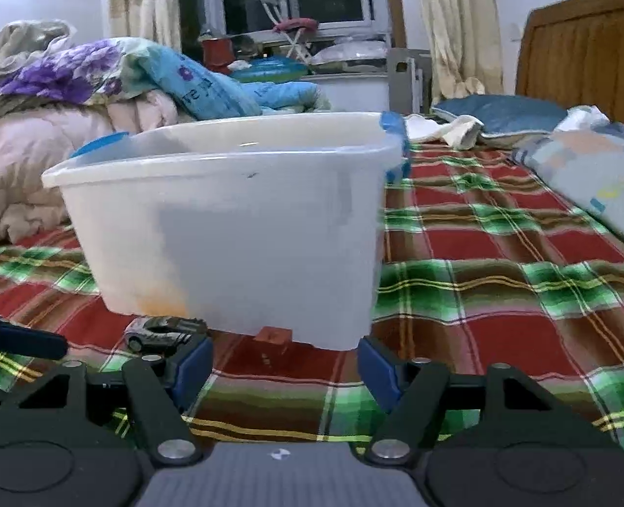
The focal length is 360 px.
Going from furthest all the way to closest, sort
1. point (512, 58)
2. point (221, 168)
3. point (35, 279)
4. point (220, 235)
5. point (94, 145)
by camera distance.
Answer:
point (512, 58)
point (35, 279)
point (94, 145)
point (220, 235)
point (221, 168)

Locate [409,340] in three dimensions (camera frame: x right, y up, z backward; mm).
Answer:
(65, -57, -231)

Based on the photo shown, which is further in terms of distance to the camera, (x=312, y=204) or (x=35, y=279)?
(x=35, y=279)

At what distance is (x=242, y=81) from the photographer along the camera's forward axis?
76.56 inches

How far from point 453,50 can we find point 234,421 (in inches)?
78.62

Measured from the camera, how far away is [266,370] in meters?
0.213

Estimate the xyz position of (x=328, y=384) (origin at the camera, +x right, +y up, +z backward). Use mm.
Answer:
(10, -74, -198)

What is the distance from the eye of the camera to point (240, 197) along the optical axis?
0.194 metres

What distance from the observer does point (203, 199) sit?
200 millimetres

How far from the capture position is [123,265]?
24.9cm

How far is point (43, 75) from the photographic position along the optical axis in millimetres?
470

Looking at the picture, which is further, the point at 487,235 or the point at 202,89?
the point at 202,89

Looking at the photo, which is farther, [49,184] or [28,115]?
[28,115]

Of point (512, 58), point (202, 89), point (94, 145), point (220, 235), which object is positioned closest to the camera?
point (220, 235)

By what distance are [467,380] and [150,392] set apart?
3.12 inches

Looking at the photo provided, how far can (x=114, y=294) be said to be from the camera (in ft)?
0.891

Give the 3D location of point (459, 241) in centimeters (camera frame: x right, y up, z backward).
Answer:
(15.4, 1.2, -35.8)

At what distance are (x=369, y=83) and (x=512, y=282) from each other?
77.96 inches

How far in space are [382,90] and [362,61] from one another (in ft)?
0.707

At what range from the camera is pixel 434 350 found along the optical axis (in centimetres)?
21.7

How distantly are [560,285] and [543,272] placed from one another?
1.06 inches

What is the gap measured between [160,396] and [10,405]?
3.6 cm

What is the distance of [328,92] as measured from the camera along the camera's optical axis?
6.646ft
